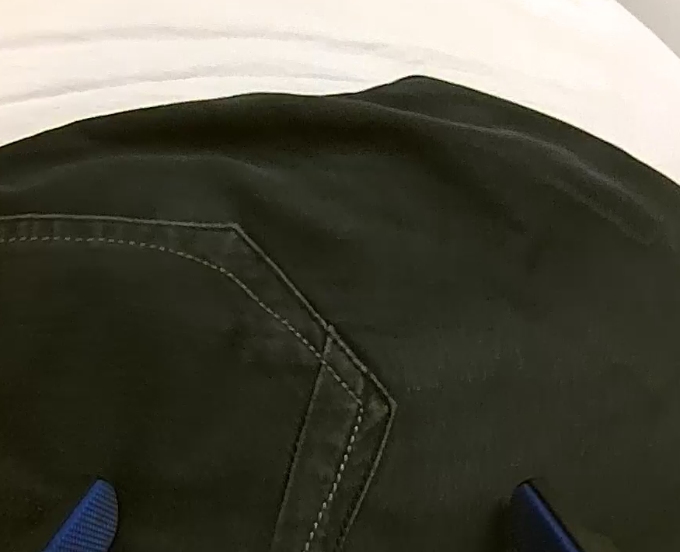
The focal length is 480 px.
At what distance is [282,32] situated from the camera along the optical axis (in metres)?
0.226

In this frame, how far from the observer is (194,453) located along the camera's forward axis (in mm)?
121

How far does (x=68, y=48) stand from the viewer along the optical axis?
0.185 metres

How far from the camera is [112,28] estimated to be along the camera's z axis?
0.646ft

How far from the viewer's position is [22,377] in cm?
11.3
